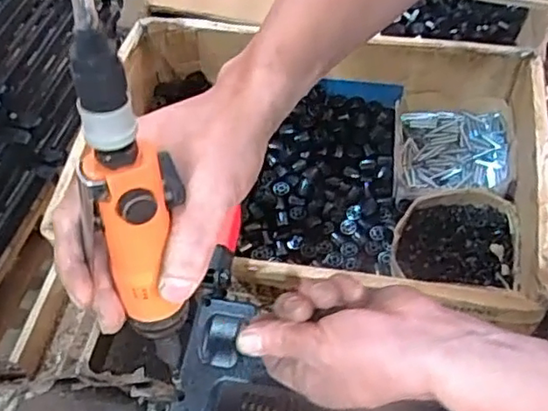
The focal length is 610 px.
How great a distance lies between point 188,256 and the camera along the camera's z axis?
0.337 m

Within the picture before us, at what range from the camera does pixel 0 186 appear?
1.465 metres

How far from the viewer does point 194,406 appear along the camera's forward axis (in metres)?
0.481

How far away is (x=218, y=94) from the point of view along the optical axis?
360mm

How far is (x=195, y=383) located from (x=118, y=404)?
0.108 meters

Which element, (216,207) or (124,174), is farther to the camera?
(216,207)

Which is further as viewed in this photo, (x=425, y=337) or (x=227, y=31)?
(x=227, y=31)

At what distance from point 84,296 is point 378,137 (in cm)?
57.2

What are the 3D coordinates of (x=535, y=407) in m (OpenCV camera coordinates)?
(0.153, 0.118, 0.360)

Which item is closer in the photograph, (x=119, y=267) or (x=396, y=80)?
(x=119, y=267)

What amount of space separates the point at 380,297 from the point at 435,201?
0.345 meters

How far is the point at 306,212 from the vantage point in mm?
795

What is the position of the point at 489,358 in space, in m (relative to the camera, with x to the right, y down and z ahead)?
(0.133, 0.095, 0.378)

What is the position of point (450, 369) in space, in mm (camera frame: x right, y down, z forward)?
(109, 101, 380)

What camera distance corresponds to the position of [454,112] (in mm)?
836

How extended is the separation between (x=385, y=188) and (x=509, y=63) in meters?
0.216

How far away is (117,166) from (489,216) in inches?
21.71

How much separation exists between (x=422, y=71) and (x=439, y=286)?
329 mm

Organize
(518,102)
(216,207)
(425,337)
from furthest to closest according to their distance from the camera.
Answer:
1. (518,102)
2. (425,337)
3. (216,207)

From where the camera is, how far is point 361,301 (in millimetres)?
429

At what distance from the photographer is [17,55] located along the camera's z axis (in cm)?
151.7

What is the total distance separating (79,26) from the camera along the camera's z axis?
0.254 m

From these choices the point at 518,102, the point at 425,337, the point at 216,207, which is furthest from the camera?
the point at 518,102
